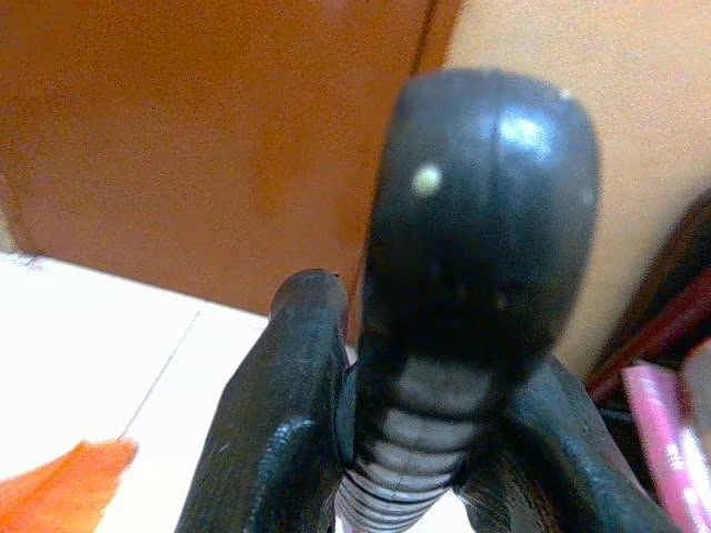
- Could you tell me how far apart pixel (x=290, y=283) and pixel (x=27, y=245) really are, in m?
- 1.261 meters
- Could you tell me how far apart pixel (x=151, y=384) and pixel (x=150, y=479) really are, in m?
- 0.182 meters
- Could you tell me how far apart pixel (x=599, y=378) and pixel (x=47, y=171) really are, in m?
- 1.172 meters
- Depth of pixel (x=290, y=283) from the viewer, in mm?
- 87 millimeters
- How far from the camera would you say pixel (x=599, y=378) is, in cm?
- 84.4 centimeters
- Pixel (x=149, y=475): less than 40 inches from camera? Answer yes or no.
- Yes
